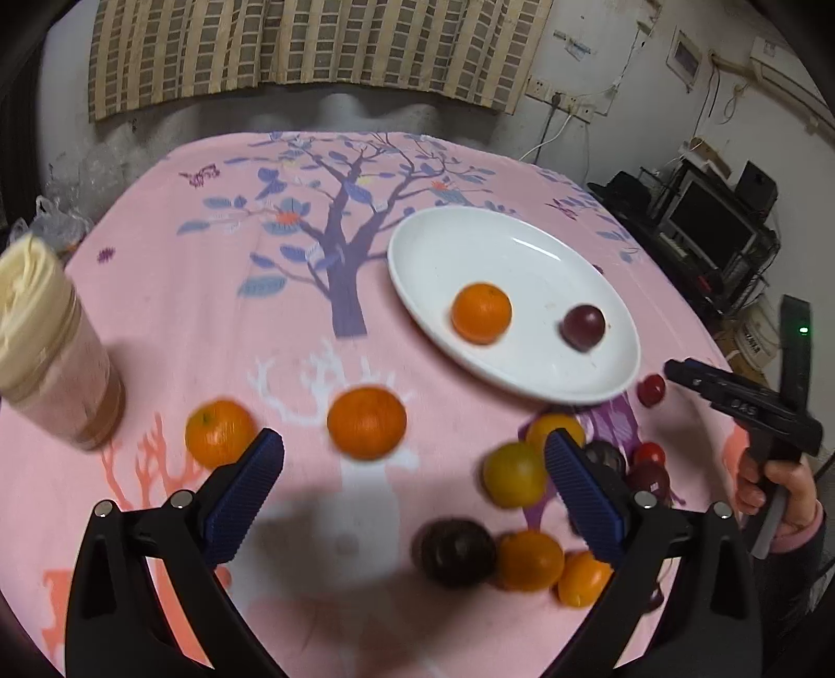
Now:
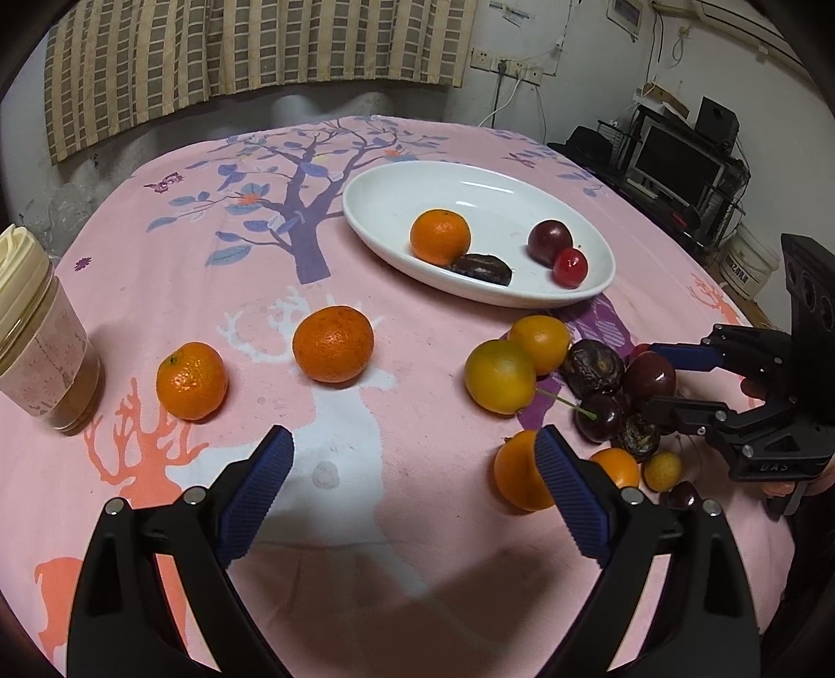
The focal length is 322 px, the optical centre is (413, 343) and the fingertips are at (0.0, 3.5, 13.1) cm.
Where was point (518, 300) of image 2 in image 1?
[544, 398]
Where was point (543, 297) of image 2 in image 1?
[568, 399]
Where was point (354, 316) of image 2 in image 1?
[390, 403]
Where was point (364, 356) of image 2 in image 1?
[395, 442]
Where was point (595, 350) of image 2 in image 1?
[604, 452]
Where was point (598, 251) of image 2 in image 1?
[627, 343]
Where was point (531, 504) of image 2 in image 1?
[524, 586]
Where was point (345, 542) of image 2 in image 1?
[358, 604]
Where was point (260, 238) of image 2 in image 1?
[296, 270]
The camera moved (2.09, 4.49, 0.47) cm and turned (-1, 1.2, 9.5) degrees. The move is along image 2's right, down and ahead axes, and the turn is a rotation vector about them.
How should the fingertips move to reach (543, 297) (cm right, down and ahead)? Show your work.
In image 1: (568, 399)
Lens distortion: too large to triangulate
Depth by eye ≈ 18.6 cm
Right of the camera ≈ 8.0 cm
Down from the camera ≈ -2.8 cm
Offset = (right, down, depth) - fingertips = (8.0, -2.8, 18.6) - (0.0, 3.5, 13.1) = (8.0, -6.3, 5.5) cm
Between the fingers? no
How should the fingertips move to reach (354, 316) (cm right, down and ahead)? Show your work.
In image 1: (390, 403)
Lens distortion: small
Corrected for the turn = (390, 403) rotated by (1, -1.2, -9.5) degrees = (393, 401)
Shift in y = 401 - 316 = 85 px
Pixels from centre = 401 - 343 = 58 px
Depth = (focal length × move down - pixels from centre × move ahead) / shift = (322 × 4.49 - 58 × 0.47) / 85 = (1445.78 - 27.26) / 85 = 1418.52 / 85 = 16.7 cm
Right of the camera = (x - centre x) × depth / focal length = (354 - 413) × 16.7 / 322 = -3.1 cm
Down from the camera = (y - centre y) × depth / focal length = (316 - 343) × 16.7 / 322 = -1.4 cm
Offset = (right, down, depth) - fingertips = (-3.1, -1.4, 16.7) - (0.0, 3.5, 13.1) = (-3.1, -4.9, 3.6) cm
Between the fingers? no
